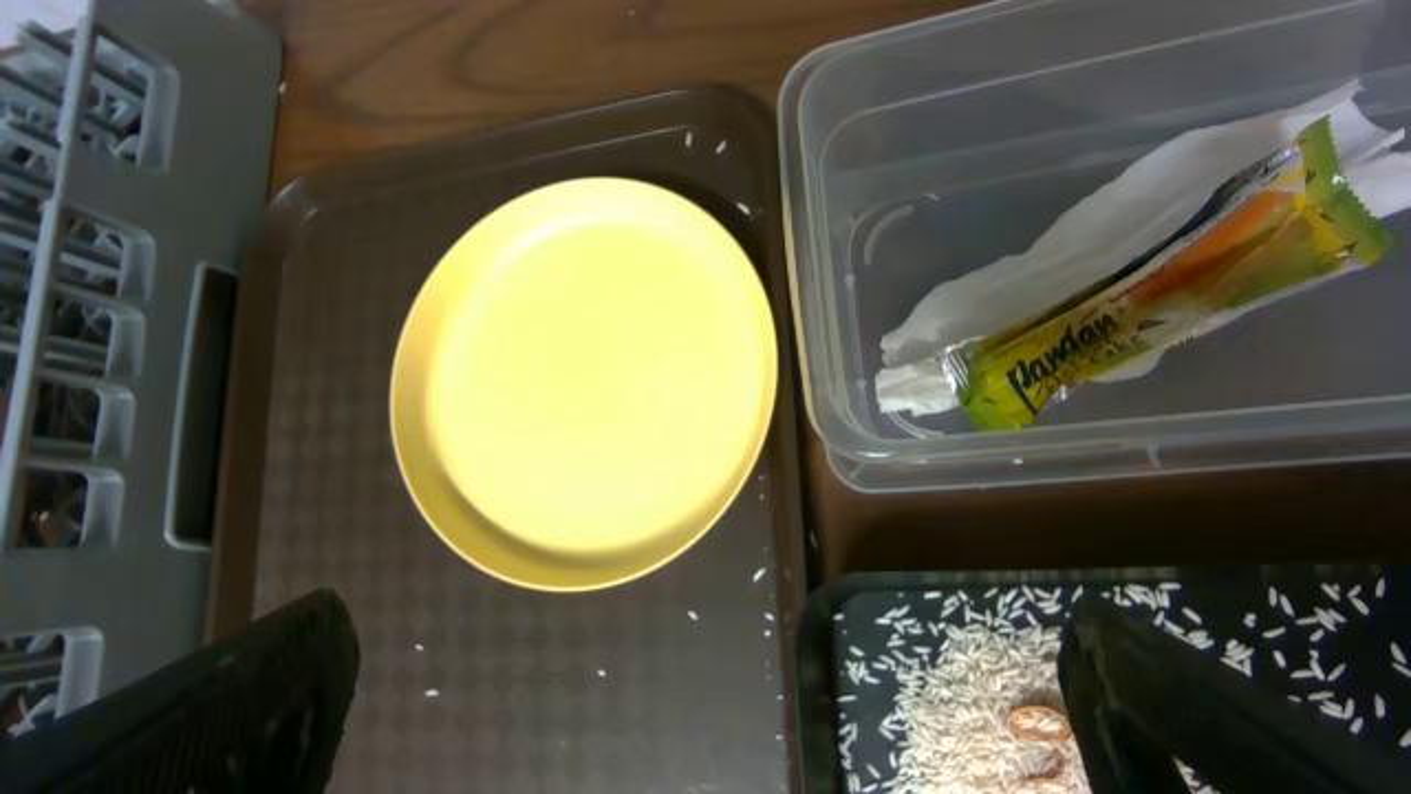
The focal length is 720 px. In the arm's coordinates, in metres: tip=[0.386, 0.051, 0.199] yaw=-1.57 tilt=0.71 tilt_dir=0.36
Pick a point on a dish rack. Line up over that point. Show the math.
Dish rack: pixel (139, 95)
Spot straight below the gripper: (846, 593)
Gap right in the picture ~ -0.340 m
Gap up in the picture ~ 0.240 m
Picture right, in the arm's axes = (cos(yaw), sin(yaw)) = (cos(-1.57), sin(-1.57)) = (0.001, -1.000)
Picture up, in the arm's axes = (-sin(yaw), cos(yaw)) = (1.000, 0.001)
Move = gap right * picture right + gap up * picture up = -0.340 * (0.001, -1.000) + 0.240 * (1.000, 0.001) = (0.240, 0.340) m
New position = tip + move = (0.386, 0.051) + (0.240, 0.340) = (0.626, 0.391) m
Length of the move = sqrt(0.240**2 + 0.340**2) = 0.416 m
Already lined up (within 0.02 m)? 0.416 >= 0.02, so no
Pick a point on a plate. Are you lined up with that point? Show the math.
Plate: pixel (585, 367)
Spot straight below the gripper: (846, 593)
Gap right in the picture ~ -0.116 m
Gap up in the picture ~ 0.099 m
Picture right, in the arm's axes = (cos(yaw), sin(yaw)) = (cos(-1.57), sin(-1.57)) = (0.001, -1.000)
Picture up, in the arm's axes = (-sin(yaw), cos(yaw)) = (1.000, 0.001)
Move = gap right * picture right + gap up * picture up = -0.116 * (0.001, -1.000) + 0.099 * (1.000, 0.001) = (0.099, 0.116) m
New position = tip + move = (0.386, 0.051) + (0.099, 0.116) = (0.485, 0.167) m
Length of the move = sqrt(0.099**2 + 0.116**2) = 0.153 m
Lined up (within 0.02 m)? 0.153 >= 0.02, so no
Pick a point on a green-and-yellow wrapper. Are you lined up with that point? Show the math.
Green-and-yellow wrapper: pixel (1282, 232)
Spot straight below the gripper: (846, 593)
Gap right in the picture ~ 0.144 m
Gap up in the picture ~ 0.114 m
Picture right, in the arm's axes = (cos(yaw), sin(yaw)) = (cos(-1.57), sin(-1.57)) = (0.001, -1.000)
Picture up, in the arm's axes = (-sin(yaw), cos(yaw)) = (1.000, 0.001)
Move = gap right * picture right + gap up * picture up = 0.144 * (0.001, -1.000) + 0.114 * (1.000, 0.001) = (0.114, -0.144) m
New position = tip + move = (0.386, 0.051) + (0.114, -0.144) = (0.500, -0.093) m
Length of the move = sqrt(0.114**2 + (-0.144)**2) = 0.184 m
Lined up (within 0.02 m)? 0.184 >= 0.02, so no
